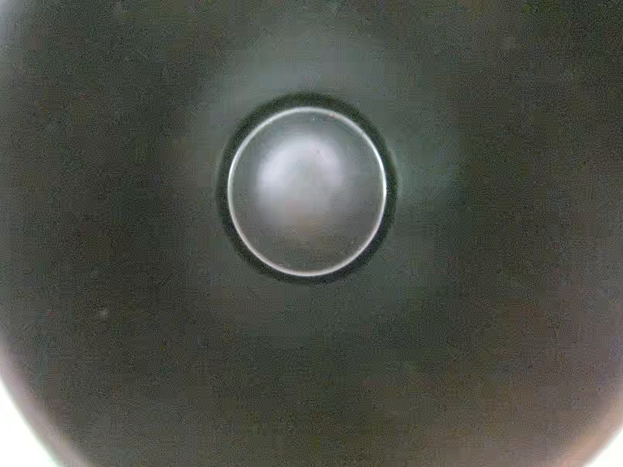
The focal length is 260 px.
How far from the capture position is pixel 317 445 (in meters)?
0.061

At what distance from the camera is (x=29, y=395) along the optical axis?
40 millimetres

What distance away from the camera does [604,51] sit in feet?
0.176

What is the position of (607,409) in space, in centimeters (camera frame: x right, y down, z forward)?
(4.6, 2.6, 4.4)

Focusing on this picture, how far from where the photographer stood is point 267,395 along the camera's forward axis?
0.066 meters

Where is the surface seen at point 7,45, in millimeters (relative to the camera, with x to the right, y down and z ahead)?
(-50, -29, 40)

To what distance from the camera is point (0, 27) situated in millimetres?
38

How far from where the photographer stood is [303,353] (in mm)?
80

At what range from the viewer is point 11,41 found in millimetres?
40

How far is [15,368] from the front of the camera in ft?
0.131

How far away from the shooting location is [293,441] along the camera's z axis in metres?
0.081

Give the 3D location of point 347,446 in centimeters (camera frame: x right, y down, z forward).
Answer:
(0.7, 4.2, 5.6)
